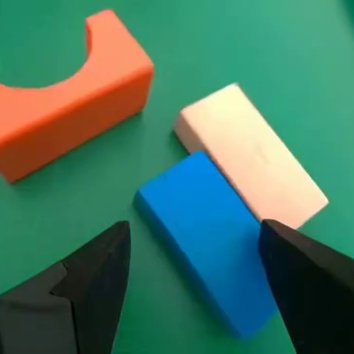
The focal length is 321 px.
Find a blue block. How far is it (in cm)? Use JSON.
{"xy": [207, 241], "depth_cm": 10.6}
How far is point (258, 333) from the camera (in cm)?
11.1
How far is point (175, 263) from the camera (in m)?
0.114
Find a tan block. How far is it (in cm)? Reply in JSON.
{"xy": [251, 152], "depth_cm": 11.9}
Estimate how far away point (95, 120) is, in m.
0.114
